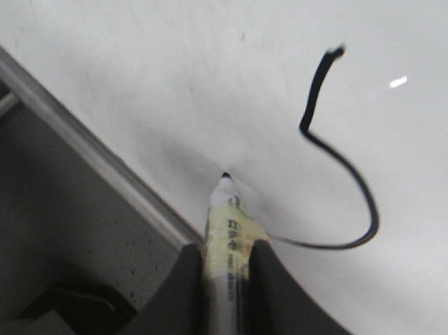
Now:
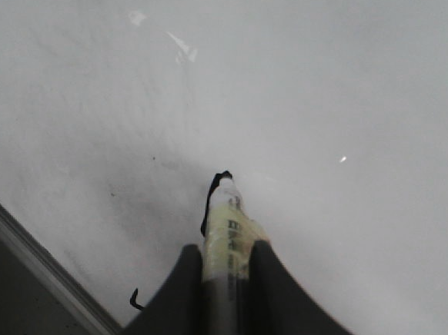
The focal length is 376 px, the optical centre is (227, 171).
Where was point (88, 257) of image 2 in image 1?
[166, 166]
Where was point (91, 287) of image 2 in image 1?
[170, 198]
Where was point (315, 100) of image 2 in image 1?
out of view
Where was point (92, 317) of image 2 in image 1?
[173, 229]
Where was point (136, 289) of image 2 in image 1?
hidden
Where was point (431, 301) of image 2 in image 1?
out of view
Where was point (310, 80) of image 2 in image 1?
out of view
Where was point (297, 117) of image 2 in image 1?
out of view
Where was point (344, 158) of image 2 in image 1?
out of view
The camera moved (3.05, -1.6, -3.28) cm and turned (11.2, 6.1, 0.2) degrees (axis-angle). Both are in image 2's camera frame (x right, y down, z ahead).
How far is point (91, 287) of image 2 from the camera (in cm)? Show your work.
Match in image 1: (170, 198)
Lens distortion: small
Without the rotation = (170, 198) rotated by (-11.2, -6.1, -0.2) degrees = (126, 276)
Disparity in x = 126 - 91 = 35 px
Pixels from centre = 126 - 227 = -101 px
Depth = (focal length * move right - pixels from centre * move ahead) / disparity = (376 * 3.05 - (-101) * (-3.28)) / 35 = (1146.8 - 331.28) / 35 = 815.52 / 35 = 23.3 cm
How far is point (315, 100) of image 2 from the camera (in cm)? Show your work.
Match in image 1: out of view, so can't triangulate
Depth: about 17.9 cm
